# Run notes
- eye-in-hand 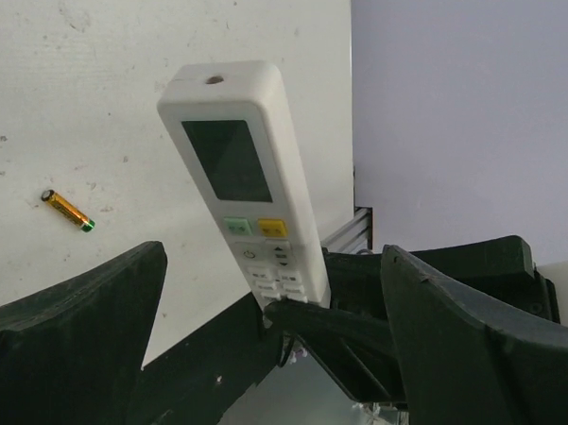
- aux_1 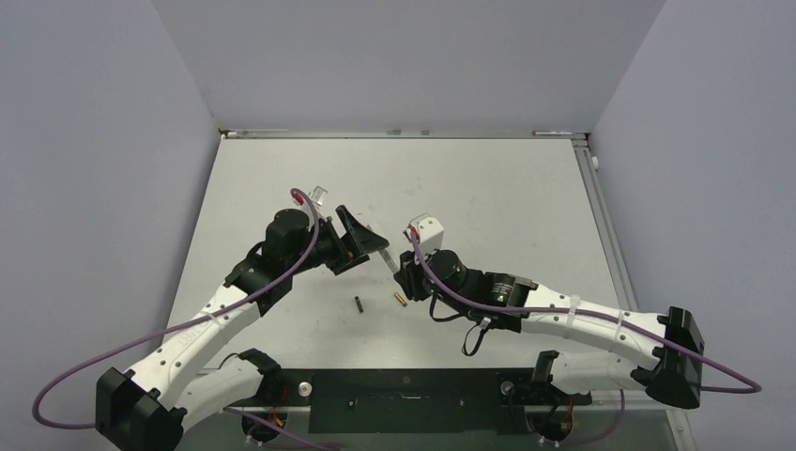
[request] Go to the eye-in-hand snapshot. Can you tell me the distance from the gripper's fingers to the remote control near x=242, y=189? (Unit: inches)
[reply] 1 inch.
